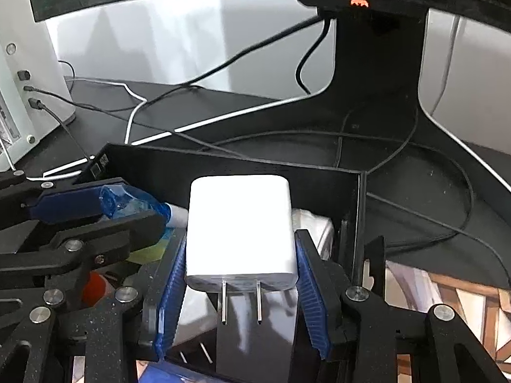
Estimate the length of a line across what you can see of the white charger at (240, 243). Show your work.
Actual size ≈ 4.8 cm
Endpoints: (238, 175), (242, 294)
Apparent size = √((242 − 238)² + (294 − 175)²) = 119 px
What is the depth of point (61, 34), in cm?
75.4
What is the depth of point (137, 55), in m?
0.67
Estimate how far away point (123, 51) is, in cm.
67.8
